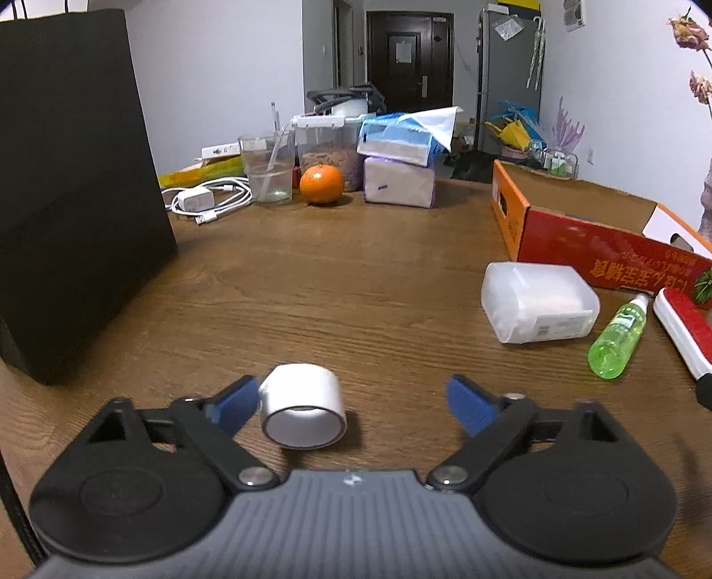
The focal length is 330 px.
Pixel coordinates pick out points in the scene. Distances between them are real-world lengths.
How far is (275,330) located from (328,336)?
0.136 ft

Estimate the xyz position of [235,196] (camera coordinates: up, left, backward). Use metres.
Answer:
(0.164, 0.195, -0.503)

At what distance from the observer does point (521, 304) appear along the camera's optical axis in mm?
206

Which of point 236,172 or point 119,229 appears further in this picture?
point 236,172

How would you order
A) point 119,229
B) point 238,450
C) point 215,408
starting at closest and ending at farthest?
point 238,450 < point 215,408 < point 119,229

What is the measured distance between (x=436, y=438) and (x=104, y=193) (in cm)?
35.5

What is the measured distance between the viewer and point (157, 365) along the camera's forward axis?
21.4 cm

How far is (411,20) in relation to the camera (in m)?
3.248

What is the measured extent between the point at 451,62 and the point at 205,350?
187.03 inches

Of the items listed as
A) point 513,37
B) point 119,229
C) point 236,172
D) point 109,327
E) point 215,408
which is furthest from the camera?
point 513,37

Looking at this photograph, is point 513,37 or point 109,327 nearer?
point 109,327

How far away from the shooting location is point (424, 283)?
0.297 metres

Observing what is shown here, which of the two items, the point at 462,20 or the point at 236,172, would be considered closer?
the point at 236,172

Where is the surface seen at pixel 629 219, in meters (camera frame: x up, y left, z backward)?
(0.131, -0.469, -0.412)

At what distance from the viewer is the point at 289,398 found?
14.5 centimetres

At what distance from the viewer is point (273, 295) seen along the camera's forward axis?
285 mm

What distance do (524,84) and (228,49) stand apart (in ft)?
8.390

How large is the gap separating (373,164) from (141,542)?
1.508 ft

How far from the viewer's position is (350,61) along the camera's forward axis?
331.6 cm

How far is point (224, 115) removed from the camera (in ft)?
8.069

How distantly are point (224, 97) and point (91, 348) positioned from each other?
9.603ft

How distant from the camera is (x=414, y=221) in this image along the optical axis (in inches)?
16.26

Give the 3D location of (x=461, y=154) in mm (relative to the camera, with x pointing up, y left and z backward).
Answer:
(650, -489, -1374)
